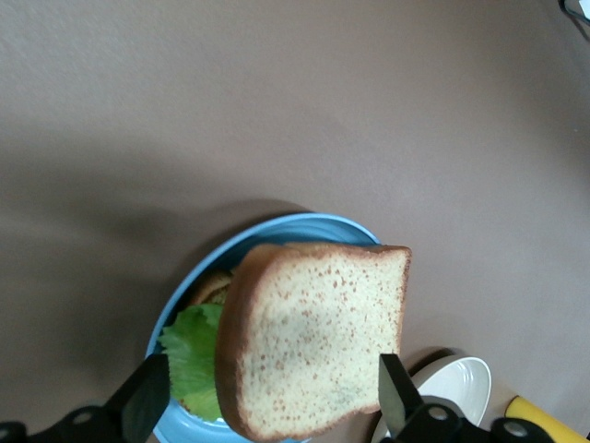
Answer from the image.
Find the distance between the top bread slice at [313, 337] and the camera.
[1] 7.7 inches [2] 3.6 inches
1

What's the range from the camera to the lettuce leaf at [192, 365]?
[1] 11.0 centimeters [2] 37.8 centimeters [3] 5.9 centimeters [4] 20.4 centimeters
4

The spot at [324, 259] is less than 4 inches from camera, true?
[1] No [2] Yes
1

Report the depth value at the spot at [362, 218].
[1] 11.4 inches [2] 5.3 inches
1

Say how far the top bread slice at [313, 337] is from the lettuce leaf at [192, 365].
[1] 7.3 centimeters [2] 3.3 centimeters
1

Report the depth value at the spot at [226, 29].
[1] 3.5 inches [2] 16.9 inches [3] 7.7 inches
3

